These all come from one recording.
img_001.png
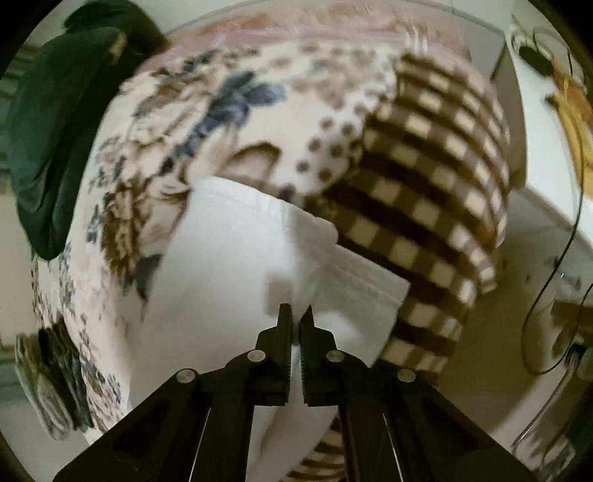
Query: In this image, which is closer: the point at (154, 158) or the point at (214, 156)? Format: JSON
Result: {"estimate": "point at (214, 156)"}
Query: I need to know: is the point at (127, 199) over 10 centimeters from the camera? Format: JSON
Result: {"estimate": true}
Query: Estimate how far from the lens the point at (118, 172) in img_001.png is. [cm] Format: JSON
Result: {"estimate_cm": 26.8}
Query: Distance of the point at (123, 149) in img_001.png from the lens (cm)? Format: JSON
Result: {"estimate_cm": 27.8}
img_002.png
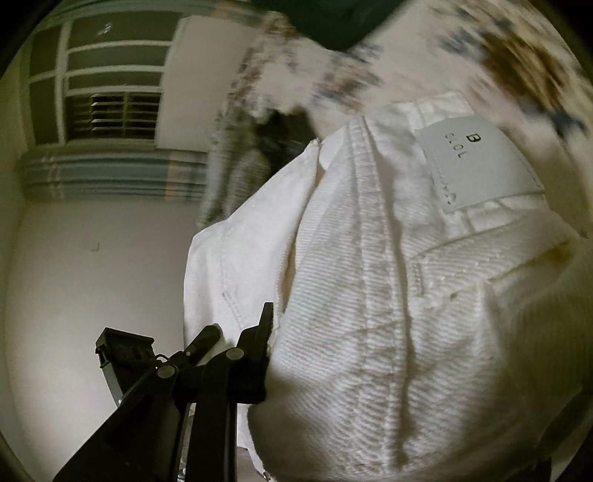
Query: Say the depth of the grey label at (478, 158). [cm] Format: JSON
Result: {"estimate_cm": 9.7}
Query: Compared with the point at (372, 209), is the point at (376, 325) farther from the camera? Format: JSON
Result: {"estimate": false}
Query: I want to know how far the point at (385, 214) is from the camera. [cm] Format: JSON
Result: {"estimate_cm": 10.2}
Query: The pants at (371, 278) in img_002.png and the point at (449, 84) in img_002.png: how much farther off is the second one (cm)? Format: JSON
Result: {"estimate_cm": 16.1}
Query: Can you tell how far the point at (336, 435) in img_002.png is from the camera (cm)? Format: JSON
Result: {"estimate_cm": 5.4}
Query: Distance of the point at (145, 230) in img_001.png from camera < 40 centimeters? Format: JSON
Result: {"estimate": true}
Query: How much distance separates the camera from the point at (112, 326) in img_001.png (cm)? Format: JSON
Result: {"estimate_cm": 23.1}
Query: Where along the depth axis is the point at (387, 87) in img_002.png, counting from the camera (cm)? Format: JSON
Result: {"estimate_cm": 36.1}
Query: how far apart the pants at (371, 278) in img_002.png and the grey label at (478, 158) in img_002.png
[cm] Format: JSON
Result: {"estimate_cm": 10.5}
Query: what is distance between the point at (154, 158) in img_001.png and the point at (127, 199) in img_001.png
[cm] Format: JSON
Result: {"estimate_cm": 7.1}
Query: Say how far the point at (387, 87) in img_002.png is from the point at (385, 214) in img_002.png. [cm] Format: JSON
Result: {"estimate_cm": 44.3}
